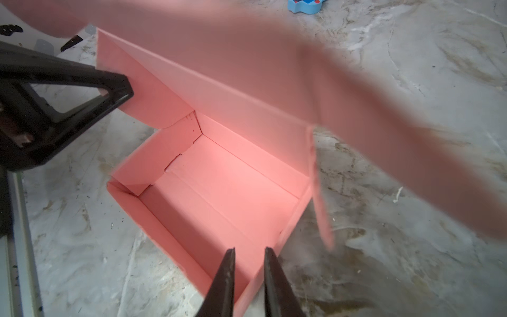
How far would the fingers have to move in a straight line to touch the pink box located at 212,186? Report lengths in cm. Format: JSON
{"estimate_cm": 11.0}
